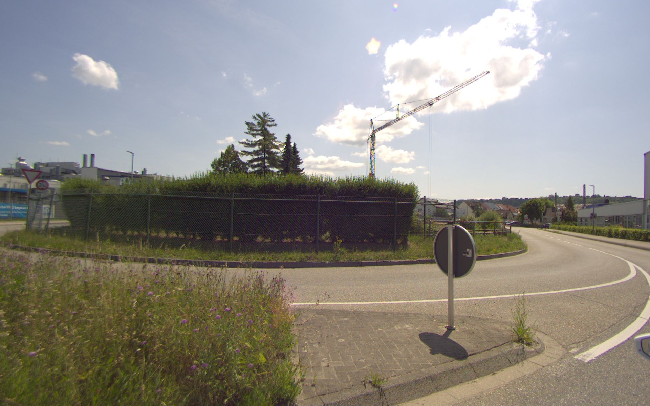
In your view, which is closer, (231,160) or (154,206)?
(154,206)

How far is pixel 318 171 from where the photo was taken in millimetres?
12721

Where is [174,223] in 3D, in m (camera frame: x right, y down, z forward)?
(-5.98, 0.67, 13.04)

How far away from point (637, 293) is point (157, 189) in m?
14.4

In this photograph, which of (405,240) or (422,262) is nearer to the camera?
(422,262)

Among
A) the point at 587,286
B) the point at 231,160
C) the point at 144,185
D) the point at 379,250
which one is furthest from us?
the point at 231,160

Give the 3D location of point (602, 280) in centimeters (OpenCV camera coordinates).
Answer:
(632, 165, 765)

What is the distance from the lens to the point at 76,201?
1540 cm

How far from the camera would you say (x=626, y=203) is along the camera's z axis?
4153cm

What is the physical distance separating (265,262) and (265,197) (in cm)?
337

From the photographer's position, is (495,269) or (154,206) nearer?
(495,269)

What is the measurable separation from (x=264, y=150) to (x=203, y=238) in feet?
161

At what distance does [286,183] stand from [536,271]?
8.31 meters

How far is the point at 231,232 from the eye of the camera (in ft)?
41.2

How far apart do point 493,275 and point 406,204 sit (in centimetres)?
609

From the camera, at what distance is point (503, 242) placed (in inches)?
672

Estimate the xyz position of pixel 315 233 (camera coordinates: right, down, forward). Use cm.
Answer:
(-40, 90, 1097)

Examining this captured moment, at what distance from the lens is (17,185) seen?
58725mm

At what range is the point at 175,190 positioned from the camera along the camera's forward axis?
12779 millimetres

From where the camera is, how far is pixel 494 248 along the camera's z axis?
544 inches

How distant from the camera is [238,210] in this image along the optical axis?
1240 cm

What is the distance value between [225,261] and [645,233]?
1414 inches

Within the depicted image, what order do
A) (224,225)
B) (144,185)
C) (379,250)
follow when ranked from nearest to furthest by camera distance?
1. (379,250)
2. (224,225)
3. (144,185)
